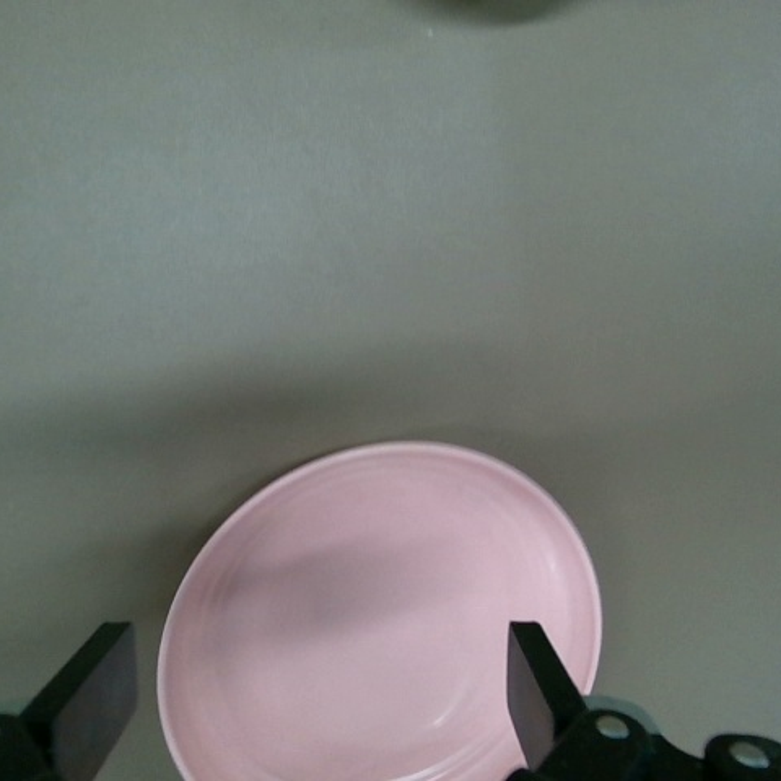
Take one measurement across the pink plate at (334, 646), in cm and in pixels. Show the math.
Actual span: about 19.0 cm
Edge pixels: (170, 611), (599, 611)
Span in pixels = 599 - 170 = 429 px
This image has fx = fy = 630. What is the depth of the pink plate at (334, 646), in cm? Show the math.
Distance from the camera = focal length * actual span / span in pixels = 630 * 19.0 / 429 = 27.9 cm
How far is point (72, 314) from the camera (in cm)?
24.7
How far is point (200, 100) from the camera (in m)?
0.245
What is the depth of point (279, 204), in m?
0.257
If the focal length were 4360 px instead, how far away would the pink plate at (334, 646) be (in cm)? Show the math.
Distance from the camera = focal length * actual span / span in pixels = 4360 * 19.0 / 429 = 193.1 cm
